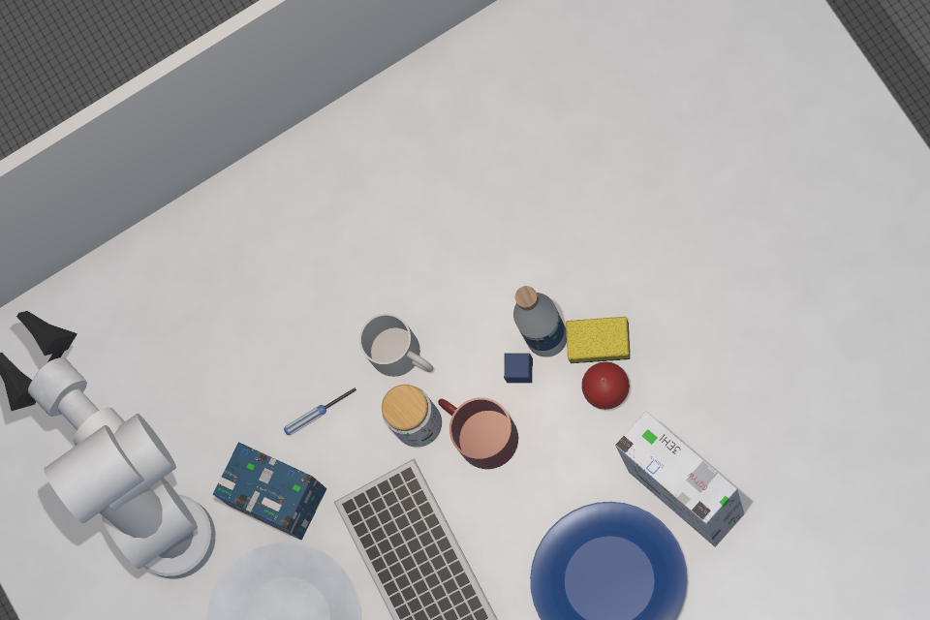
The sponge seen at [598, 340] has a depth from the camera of 3.62 m.
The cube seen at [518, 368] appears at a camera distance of 3.62 m.
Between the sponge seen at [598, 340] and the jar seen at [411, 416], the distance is 0.29 m.
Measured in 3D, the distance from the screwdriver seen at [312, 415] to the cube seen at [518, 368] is 0.31 m.
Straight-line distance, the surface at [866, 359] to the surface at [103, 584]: 1.14 m.
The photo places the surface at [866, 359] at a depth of 3.58 m.
